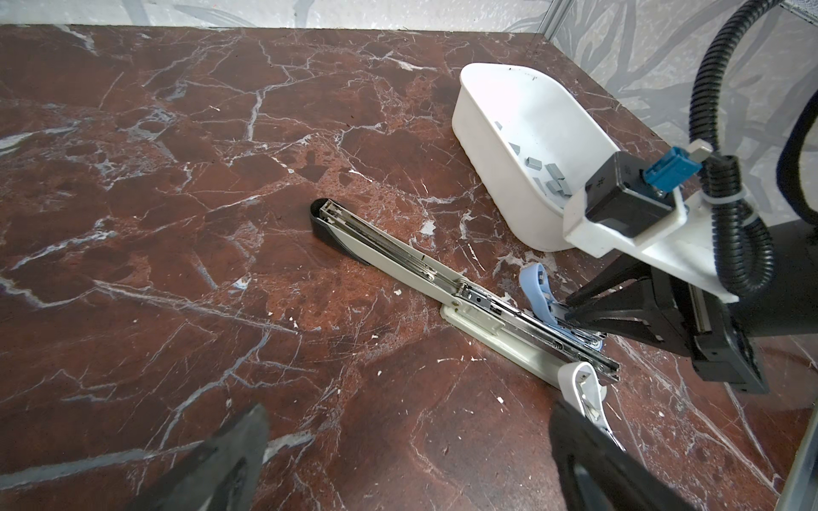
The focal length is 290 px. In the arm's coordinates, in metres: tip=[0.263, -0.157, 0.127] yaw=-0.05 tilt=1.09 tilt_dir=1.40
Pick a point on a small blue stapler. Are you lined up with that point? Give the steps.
Small blue stapler: at (538, 288)
Going straight down, the gripper lands at: (363, 444)
Offset right in the image ≈ 0.131 m
Offset up in the image ≈ 0.102 m
Image right, in the arm's axes = (cos(yaw), sin(yaw)) = (cos(-0.05), sin(-0.05)) = (0.999, -0.050)
Image up, in the arm's axes = (-sin(yaw), cos(yaw)) = (0.050, 0.999)
Move = offset right × image right + offset up × image up = 0.131 × (0.999, -0.050) + 0.102 × (0.050, 0.999) = (0.136, 0.095) m
Target = tip + move = (0.263, -0.157) + (0.136, 0.095) = (0.399, -0.062) m
Distance to move = √(0.136² + 0.095²) = 0.166 m
Lined up (within 0.02 m)? 0.166 ≥ 0.02, so no
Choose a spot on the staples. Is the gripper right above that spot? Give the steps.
Staples: at (553, 175)
Going straight down, the gripper lands at: (363, 444)
Offset right in the image ≈ 0.233 m
Offset up in the image ≈ 0.293 m
Image right, in the arm's axes = (cos(yaw), sin(yaw)) = (cos(-0.05), sin(-0.05)) = (0.999, -0.050)
Image up, in the arm's axes = (-sin(yaw), cos(yaw)) = (0.050, 0.999)
Move = offset right × image right + offset up × image up = 0.233 × (0.999, -0.050) + 0.293 × (0.050, 0.999) = (0.247, 0.281) m
Target = tip + move = (0.263, -0.157) + (0.247, 0.281) = (0.510, 0.124) m
Distance to move = √(0.247² + 0.281²) = 0.374 m
Lined up (within 0.02 m)? 0.374 ≥ 0.02, so no
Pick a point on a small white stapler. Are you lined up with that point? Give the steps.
Small white stapler: at (580, 380)
Going straight down, the gripper lands at: (363, 444)
Offset right in the image ≈ 0.153 m
Offset up in the image ≈ 0.037 m
Image right, in the arm's axes = (cos(yaw), sin(yaw)) = (cos(-0.05), sin(-0.05)) = (0.999, -0.050)
Image up, in the arm's axes = (-sin(yaw), cos(yaw)) = (0.050, 0.999)
Move = offset right × image right + offset up × image up = 0.153 × (0.999, -0.050) + 0.037 × (0.050, 0.999) = (0.155, 0.029) m
Target = tip + move = (0.263, -0.157) + (0.155, 0.029) = (0.418, -0.128) m
Distance to move = √(0.155² + 0.029²) = 0.158 m
Lined up (within 0.02 m)? 0.158 ≥ 0.02, so no
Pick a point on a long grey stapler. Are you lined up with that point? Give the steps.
Long grey stapler: at (398, 252)
Going straight down, the gripper lands at: (363, 444)
Offset right in the image ≈ 0.016 m
Offset up in the image ≈ 0.127 m
Image right, in the arm's axes = (cos(yaw), sin(yaw)) = (cos(-0.05), sin(-0.05)) = (0.999, -0.050)
Image up, in the arm's axes = (-sin(yaw), cos(yaw)) = (0.050, 0.999)
Move = offset right × image right + offset up × image up = 0.016 × (0.999, -0.050) + 0.127 × (0.050, 0.999) = (0.022, 0.126) m
Target = tip + move = (0.263, -0.157) + (0.022, 0.126) = (0.285, -0.031) m
Distance to move = √(0.022² + 0.126²) = 0.128 m
Lined up (within 0.02 m)? 0.128 ≥ 0.02, so no
